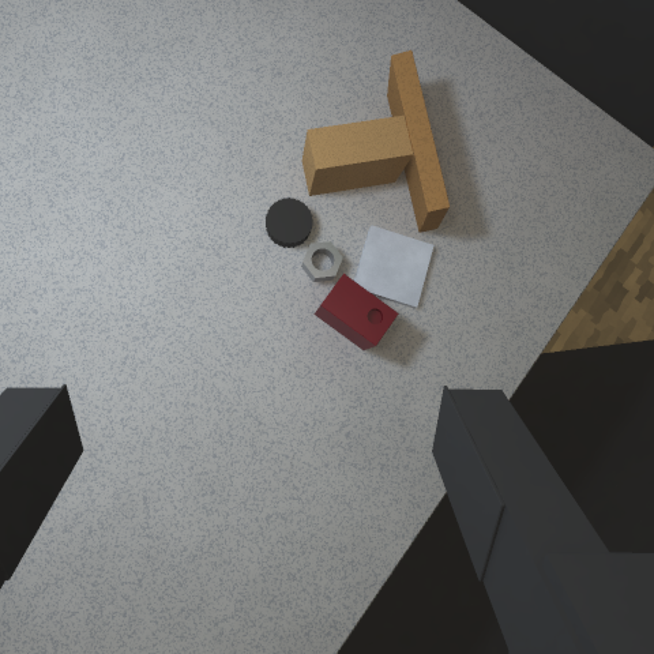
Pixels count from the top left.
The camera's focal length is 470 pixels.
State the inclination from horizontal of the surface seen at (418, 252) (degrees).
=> roughly 0°
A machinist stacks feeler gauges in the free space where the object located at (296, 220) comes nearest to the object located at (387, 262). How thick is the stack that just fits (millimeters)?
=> roughly 63 millimeters
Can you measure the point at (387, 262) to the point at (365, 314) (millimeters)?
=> roughly 91 millimeters
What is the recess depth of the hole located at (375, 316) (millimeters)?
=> roughly 7 millimeters
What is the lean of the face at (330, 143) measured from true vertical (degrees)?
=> roughly 90°
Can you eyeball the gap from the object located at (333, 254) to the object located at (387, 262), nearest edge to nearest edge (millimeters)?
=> roughly 21 millimeters
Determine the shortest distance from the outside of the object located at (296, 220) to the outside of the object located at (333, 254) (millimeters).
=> roughly 9 millimeters
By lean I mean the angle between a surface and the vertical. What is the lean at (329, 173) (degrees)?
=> roughly 1°
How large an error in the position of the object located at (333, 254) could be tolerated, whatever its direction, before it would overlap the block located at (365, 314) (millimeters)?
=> roughly 7 millimeters
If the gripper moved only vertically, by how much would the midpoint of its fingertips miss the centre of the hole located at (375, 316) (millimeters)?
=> roughly 137 millimeters
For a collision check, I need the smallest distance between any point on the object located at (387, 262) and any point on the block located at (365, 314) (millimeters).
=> roughly 9 millimeters
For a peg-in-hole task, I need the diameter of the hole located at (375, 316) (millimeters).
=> roughly 16 millimeters
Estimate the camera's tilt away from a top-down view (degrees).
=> roughly 11°
